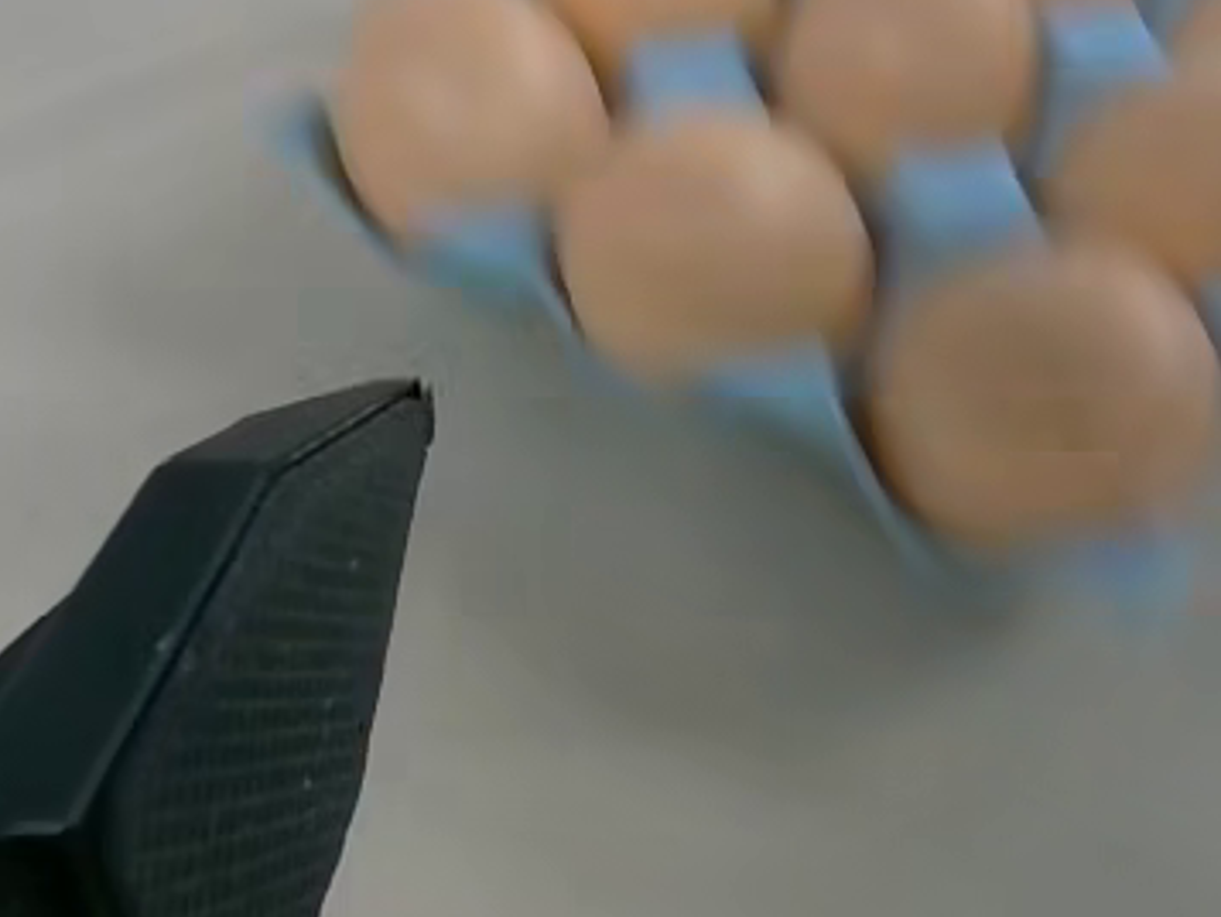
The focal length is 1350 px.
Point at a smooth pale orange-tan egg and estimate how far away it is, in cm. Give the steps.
Position in the image: (1044, 384)
Opposite edges: (865, 428), (1214, 360)
Apparent span = √((1214 - 865)² + (428 - 360)²) = 356 px
True span ≈ 4.4 cm
Depth = focal length · true span / apparent span = 1350 · 4.4 / 356 = 16.7 cm
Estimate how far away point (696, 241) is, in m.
0.168
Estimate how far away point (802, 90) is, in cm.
20.6
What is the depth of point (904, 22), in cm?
20.2
